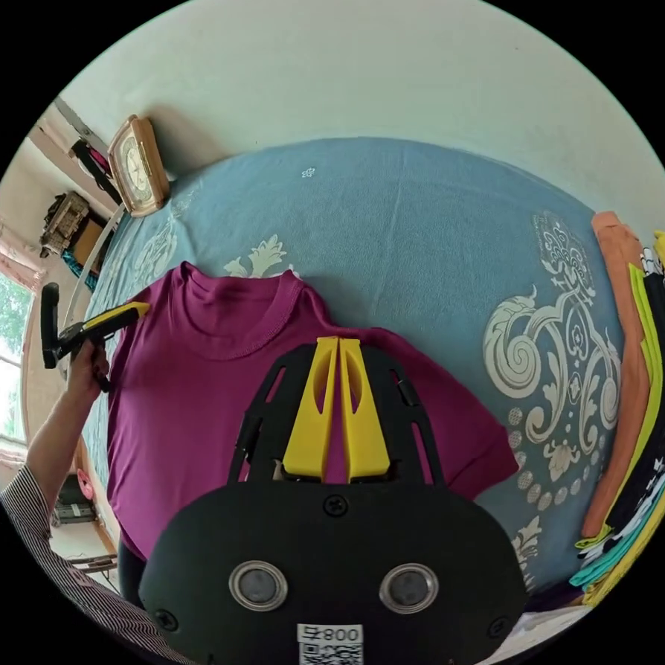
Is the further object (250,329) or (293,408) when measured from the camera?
(250,329)

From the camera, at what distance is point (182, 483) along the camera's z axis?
0.569 ft

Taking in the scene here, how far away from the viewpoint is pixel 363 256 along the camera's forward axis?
193mm

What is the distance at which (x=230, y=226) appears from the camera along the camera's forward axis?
0.265m

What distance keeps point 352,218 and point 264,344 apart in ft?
0.531

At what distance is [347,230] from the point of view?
0.677 feet

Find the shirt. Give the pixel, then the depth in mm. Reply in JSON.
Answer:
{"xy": [200, 399], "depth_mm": 197}

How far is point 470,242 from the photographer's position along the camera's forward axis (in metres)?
0.169

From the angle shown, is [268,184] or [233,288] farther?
[268,184]

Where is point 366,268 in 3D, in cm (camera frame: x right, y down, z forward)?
(3.1, -5.9, 18.9)

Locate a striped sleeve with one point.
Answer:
(44, 518)

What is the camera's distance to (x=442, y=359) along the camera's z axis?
5.91 inches

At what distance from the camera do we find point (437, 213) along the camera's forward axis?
18.6 centimetres

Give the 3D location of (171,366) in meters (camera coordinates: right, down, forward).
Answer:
(-0.212, 0.041, 0.225)

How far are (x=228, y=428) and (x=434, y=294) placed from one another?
0.755ft

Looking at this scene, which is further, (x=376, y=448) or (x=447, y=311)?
(x=447, y=311)

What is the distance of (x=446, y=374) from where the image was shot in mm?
141

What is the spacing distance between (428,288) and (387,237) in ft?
0.221

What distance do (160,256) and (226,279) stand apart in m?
0.268
